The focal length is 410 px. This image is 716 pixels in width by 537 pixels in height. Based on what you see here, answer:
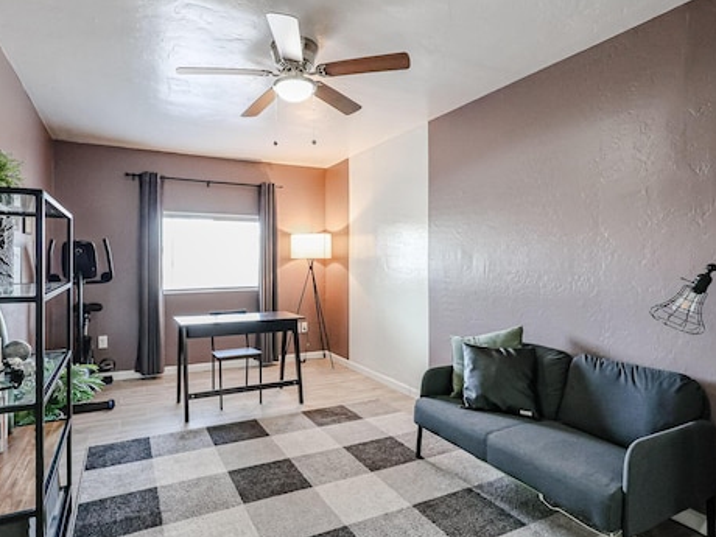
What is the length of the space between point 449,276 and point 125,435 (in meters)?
2.91

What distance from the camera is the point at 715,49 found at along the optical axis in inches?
86.2

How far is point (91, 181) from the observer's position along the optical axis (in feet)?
13.8

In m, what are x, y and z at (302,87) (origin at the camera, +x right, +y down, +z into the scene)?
(-0.34, -1.07, 2.44)

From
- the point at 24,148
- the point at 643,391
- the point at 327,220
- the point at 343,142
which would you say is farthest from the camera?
the point at 327,220

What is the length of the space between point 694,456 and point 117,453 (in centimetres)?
321

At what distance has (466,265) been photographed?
3.58 metres

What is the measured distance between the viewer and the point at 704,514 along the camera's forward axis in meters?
2.23

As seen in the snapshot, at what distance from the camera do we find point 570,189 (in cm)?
282

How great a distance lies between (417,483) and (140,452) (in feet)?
6.03

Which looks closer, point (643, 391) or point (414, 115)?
point (643, 391)

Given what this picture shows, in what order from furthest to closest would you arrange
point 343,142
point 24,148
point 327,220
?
point 327,220, point 343,142, point 24,148

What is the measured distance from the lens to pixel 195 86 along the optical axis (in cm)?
295

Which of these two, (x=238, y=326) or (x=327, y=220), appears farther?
(x=327, y=220)

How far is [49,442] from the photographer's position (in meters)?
1.73

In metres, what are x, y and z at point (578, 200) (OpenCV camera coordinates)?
(1.36, -0.43, 2.77)

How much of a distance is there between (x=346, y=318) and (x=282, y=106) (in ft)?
9.09

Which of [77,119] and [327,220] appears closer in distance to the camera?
[77,119]

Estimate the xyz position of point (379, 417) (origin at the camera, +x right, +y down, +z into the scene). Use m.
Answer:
(0.15, 1.25, 3.52)

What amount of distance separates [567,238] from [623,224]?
34 centimetres

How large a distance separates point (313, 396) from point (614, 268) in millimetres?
2697

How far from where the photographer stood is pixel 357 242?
200 inches

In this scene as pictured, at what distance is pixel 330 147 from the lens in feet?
15.5
